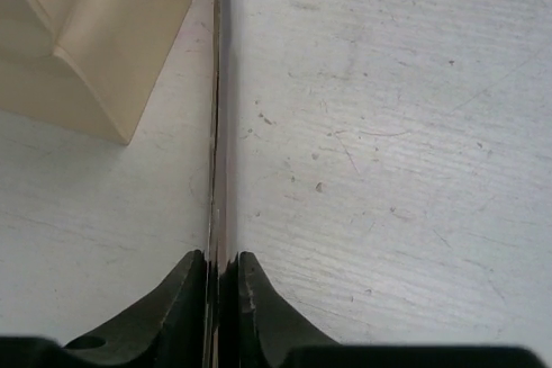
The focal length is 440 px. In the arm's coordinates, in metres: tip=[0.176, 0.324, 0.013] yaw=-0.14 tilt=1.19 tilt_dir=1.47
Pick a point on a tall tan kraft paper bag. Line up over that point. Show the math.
Tall tan kraft paper bag: at (50, 29)
Where the gripper would land: (221, 266)
Error right in the image ≈ -0.033 m
Error up in the image ≈ 0.045 m
Image right, in the arm's axes = (cos(yaw), sin(yaw)) = (cos(-0.14), sin(-0.14)) = (0.990, -0.140)
Image up, in the arm's axes = (-sin(yaw), cos(yaw)) = (0.140, 0.990)
Move = error right * image right + error up * image up = -0.033 * (0.990, -0.140) + 0.045 * (0.140, 0.990) = (-0.026, 0.049) m
Goal = tip + move = (0.176, 0.324) + (-0.026, 0.049) = (0.150, 0.373) m
Length of the move = sqrt((-0.026)^2 + 0.049^2) = 0.055 m
Lined up before the move (within 0.02 m)? 0.055 >= 0.02, so no
